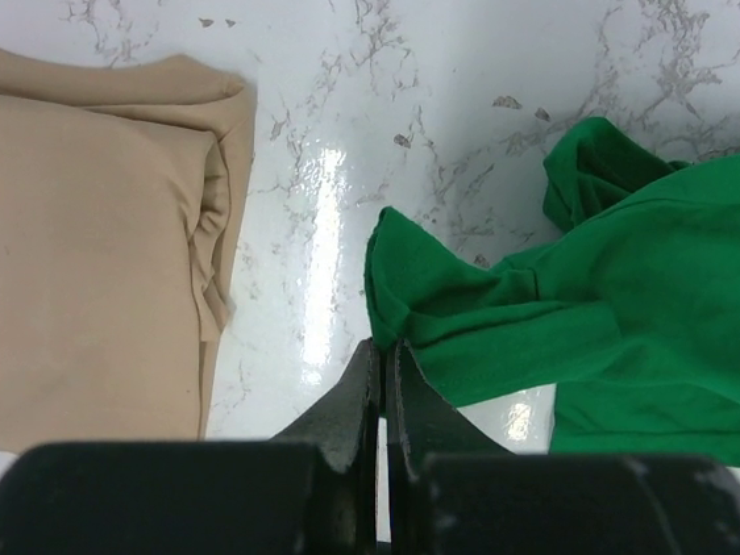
> Estimate the distance that separates the tan shirt at pixel (82, 259) and the surface at (615, 265). Use cm. Number only.
29
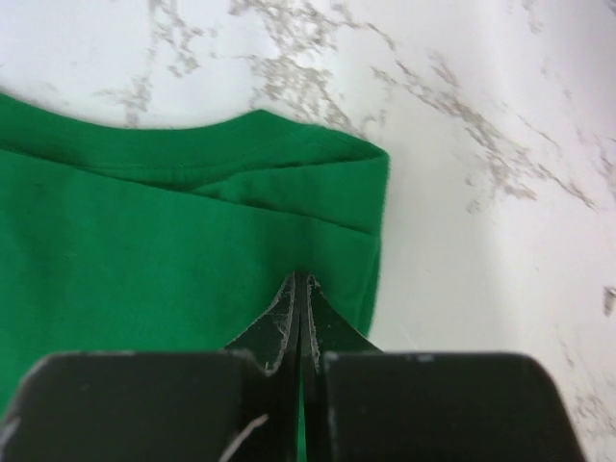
> Estimate the distance that separates the surface at (457, 359) and the cloth at pixel (144, 250). Use cm. Number only.
14
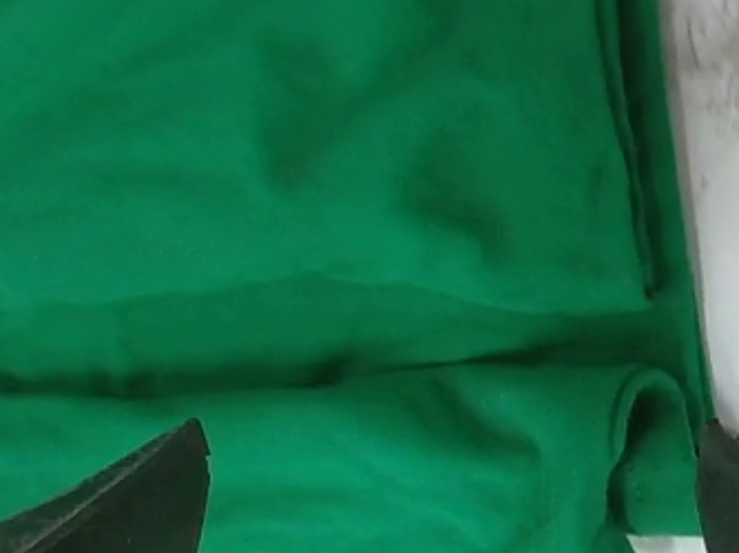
> Estimate the distance that separates the surface at (662, 295) and the green t-shirt at pixel (268, 195). Use cm. Number only.
9
